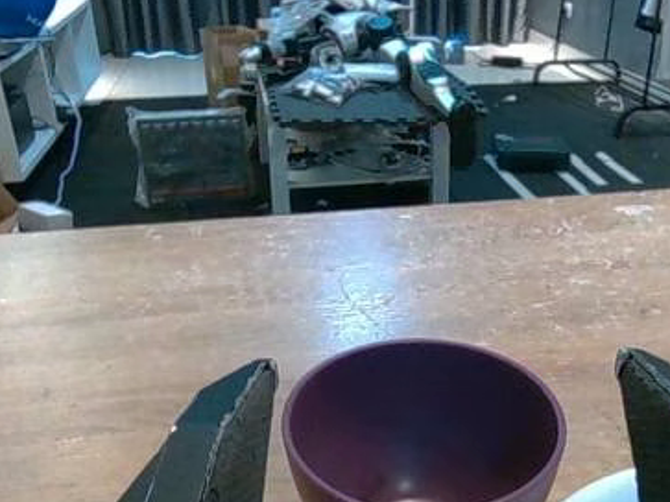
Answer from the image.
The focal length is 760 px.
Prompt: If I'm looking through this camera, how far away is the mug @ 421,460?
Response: 30.4 centimetres.

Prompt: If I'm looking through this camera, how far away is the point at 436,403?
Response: 30.7 centimetres.

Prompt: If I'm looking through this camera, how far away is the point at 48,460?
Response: 34.3 centimetres.

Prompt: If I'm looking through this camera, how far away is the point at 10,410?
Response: 37.9 centimetres.

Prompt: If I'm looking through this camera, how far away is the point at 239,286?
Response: 49.7 centimetres.

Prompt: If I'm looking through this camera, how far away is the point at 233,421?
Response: 8.9 centimetres.

